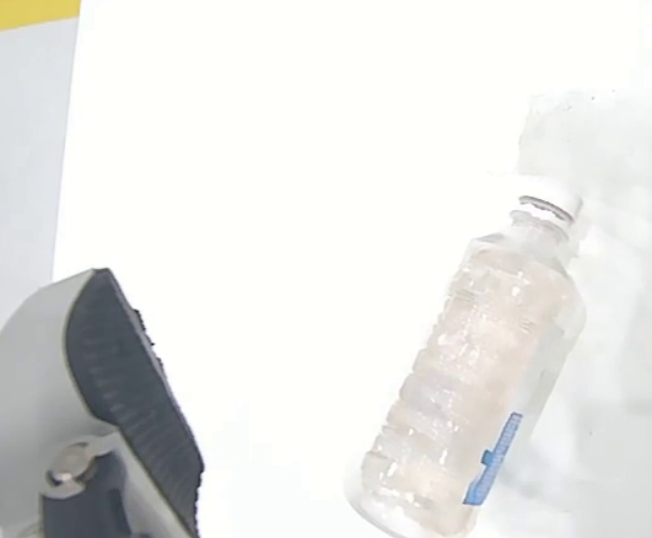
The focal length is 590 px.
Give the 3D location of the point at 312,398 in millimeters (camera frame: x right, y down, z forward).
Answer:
(-8, 74, 340)

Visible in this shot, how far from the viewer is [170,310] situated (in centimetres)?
38.0

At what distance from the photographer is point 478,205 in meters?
0.33

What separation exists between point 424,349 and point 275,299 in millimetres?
116

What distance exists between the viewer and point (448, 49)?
34.7cm

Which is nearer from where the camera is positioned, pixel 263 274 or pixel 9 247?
pixel 263 274

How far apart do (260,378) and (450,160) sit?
0.17 meters

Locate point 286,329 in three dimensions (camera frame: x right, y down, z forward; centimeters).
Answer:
(-2.2, 3.6, 35.2)

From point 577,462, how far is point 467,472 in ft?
0.25

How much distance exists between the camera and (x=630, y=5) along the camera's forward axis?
1.028ft

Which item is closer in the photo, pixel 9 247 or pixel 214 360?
pixel 214 360

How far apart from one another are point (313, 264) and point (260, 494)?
0.444 feet

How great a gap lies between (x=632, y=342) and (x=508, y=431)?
0.09 meters

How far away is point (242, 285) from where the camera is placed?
36.7 cm

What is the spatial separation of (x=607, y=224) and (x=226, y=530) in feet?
0.90

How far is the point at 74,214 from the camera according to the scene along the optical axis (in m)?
0.42

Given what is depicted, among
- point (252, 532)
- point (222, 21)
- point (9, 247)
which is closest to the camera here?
point (252, 532)

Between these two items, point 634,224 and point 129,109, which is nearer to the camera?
point 634,224

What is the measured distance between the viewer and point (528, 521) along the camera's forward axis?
0.29 m

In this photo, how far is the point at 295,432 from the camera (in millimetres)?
340

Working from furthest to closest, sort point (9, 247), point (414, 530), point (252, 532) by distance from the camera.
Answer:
point (9, 247) → point (252, 532) → point (414, 530)

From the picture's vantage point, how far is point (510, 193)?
0.32m

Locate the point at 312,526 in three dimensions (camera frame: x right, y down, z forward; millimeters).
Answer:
(-8, 144, 328)
